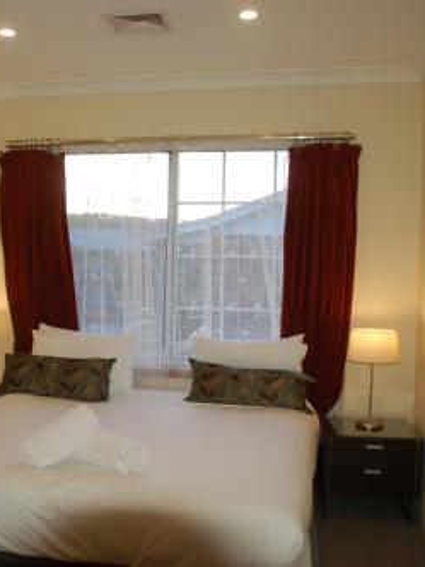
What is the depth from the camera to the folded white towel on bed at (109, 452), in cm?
244.1
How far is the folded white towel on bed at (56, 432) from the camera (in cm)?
248.0
